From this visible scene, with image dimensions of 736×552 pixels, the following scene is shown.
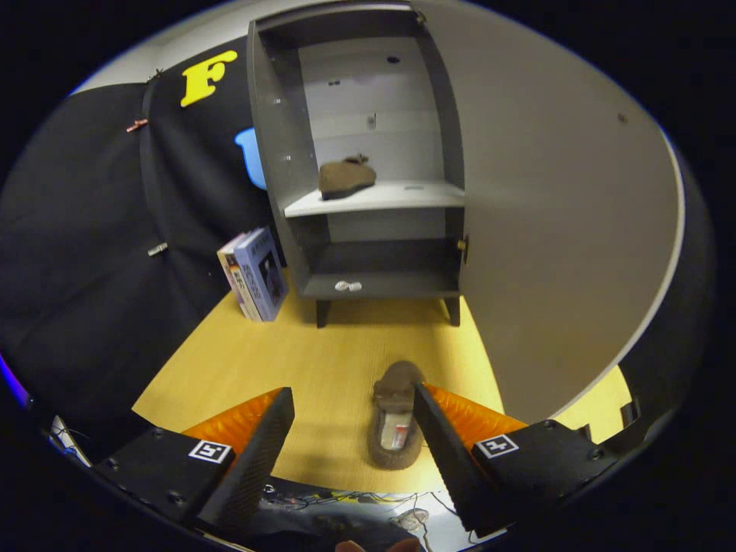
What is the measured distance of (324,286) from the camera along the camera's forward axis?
0.56 m

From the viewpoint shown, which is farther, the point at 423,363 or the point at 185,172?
the point at 185,172

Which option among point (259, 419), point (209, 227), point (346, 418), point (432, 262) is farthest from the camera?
point (209, 227)

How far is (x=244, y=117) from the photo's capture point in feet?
1.87

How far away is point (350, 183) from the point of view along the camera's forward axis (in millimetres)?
463

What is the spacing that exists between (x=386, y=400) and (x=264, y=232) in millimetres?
573

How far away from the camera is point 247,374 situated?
490 millimetres

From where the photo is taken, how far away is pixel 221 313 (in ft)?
2.40

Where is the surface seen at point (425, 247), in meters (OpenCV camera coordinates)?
(0.158, -0.092, 0.678)

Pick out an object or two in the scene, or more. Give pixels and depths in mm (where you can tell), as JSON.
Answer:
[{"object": "pale insole", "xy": [396, 418], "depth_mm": 328}, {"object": "black cloth wall", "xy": [102, 253]}, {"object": "yellow wood-grain floor", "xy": [316, 369], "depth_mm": 491}]

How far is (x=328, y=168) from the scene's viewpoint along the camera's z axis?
1.446ft

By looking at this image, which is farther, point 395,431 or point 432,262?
point 432,262

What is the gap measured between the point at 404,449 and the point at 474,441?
293 millimetres

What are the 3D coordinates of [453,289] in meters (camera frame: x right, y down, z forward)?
(0.175, 0.030, 0.492)

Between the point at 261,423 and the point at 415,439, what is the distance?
0.993 ft

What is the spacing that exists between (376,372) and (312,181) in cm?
53.6

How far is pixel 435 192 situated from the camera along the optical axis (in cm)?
46.2

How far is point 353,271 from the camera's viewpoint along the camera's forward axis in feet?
1.99
